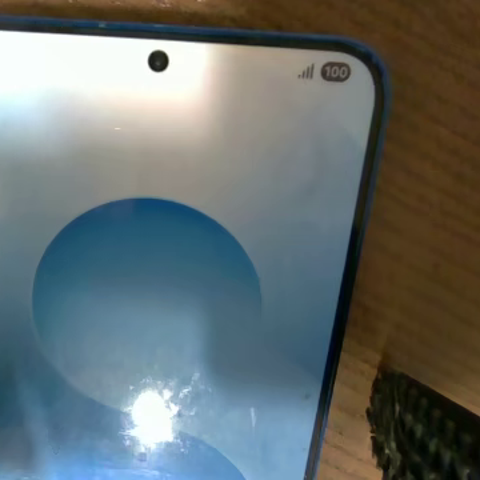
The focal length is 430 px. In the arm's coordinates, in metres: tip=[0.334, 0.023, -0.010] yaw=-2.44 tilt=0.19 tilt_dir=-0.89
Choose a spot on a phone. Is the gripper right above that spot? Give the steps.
Phone: at (160, 148)
Spot straight below the gripper: (172, 393)
Error right in the picture ≈ -0.002 m
Error up in the picture ≈ 0.053 m
Picture right, in the arm's axes = (cos(yaw), sin(yaw)) = (cos(-2.44), sin(-2.44)) = (-0.764, -0.645)
Picture up, in the arm's axes = (-sin(yaw), cos(yaw)) = (0.645, -0.764)
Move = error right × picture right + error up × picture up = -0.002 × (-0.764, -0.645) + 0.053 × (0.645, -0.764) = (0.036, -0.039) m
New position = tip + move = (0.334, 0.023) + (0.036, -0.039) = (0.370, -0.016) m
Distance to move = √(0.036² + (-0.039)²) = 0.053 m
Lined up (within 0.02 m)? 0.053 ≥ 0.02, so no
